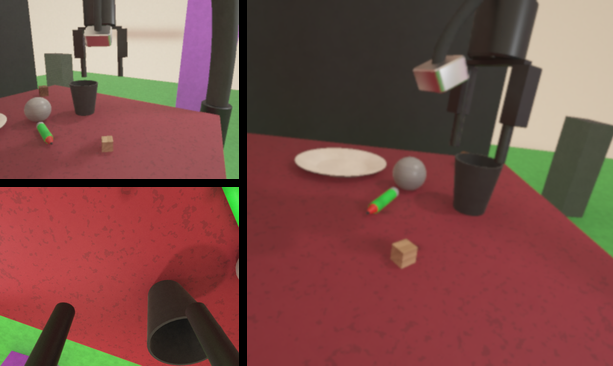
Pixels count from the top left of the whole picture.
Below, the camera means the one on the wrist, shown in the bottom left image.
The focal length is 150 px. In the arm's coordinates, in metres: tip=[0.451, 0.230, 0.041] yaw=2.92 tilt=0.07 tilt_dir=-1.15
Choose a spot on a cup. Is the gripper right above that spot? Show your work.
Cup: at (174, 334)
Spot straight below the gripper: (128, 250)
Offset right in the picture ~ 0.069 m
Offset up in the picture ~ -0.107 m
Picture right, in the arm's axes = (cos(yaw), sin(yaw)) = (cos(2.92), sin(2.92)) = (-0.976, 0.220)
Picture up, in the arm's axes = (-sin(yaw), cos(yaw)) = (-0.220, -0.976)
Move = offset right * picture right + offset up * picture up = 0.069 * (-0.976, 0.220) + (-0.107) * (-0.220, -0.976) = (-0.044, 0.120) m
Target = tip + move = (0.451, 0.230) + (-0.044, 0.120) = (0.407, 0.350) m
Distance to move = sqrt((-0.044)**2 + 0.120**2) = 0.128 m
Lined up (within 0.02 m)? 0.128 >= 0.02, so no
